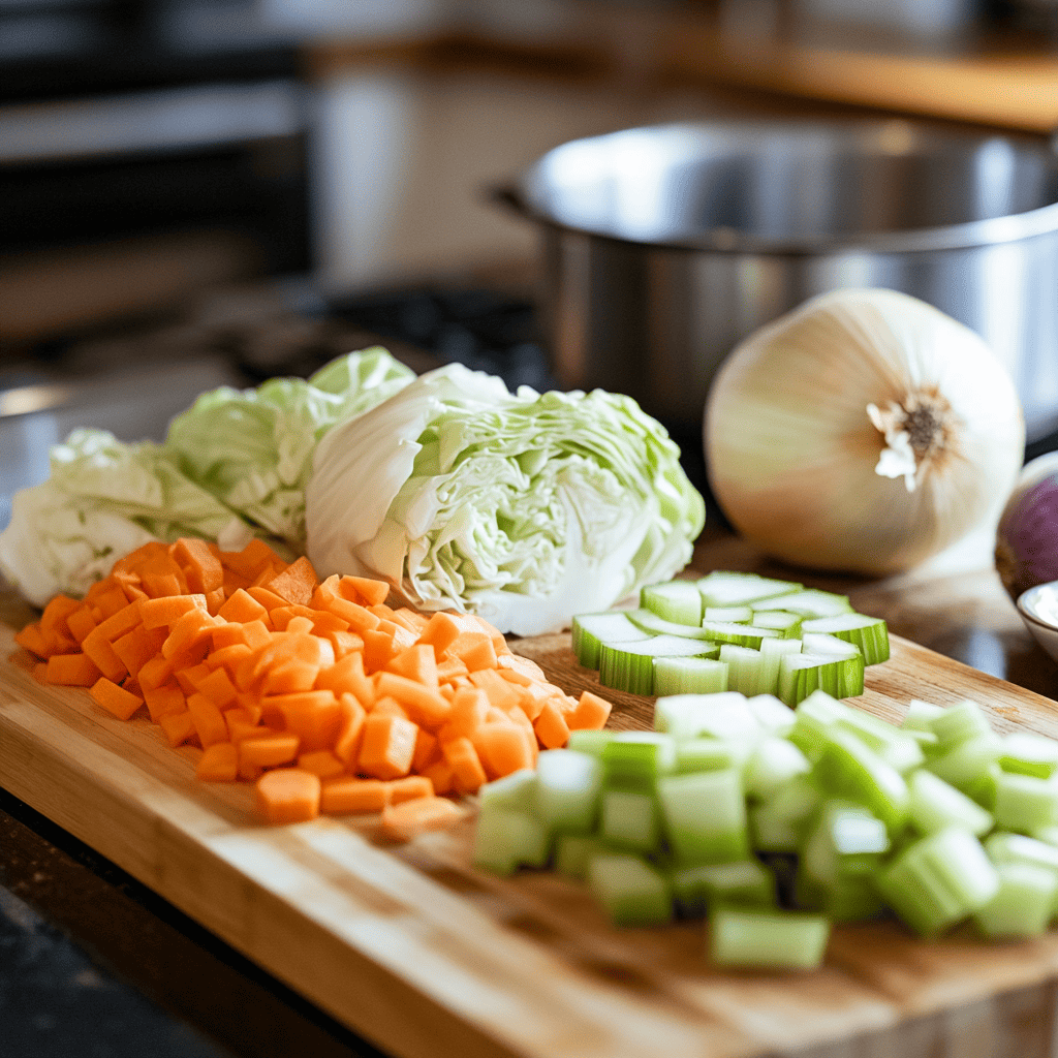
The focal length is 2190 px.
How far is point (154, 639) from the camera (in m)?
0.620
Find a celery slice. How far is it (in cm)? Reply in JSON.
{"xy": [767, 937], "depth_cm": 49.5}
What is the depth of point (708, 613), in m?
0.655
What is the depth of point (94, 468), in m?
0.700
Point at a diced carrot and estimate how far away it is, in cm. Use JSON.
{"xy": [417, 817], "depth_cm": 55.6}
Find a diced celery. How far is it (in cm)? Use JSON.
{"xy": [938, 880], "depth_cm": 50.3}
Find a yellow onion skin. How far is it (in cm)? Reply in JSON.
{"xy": [837, 445], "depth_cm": 68.6}
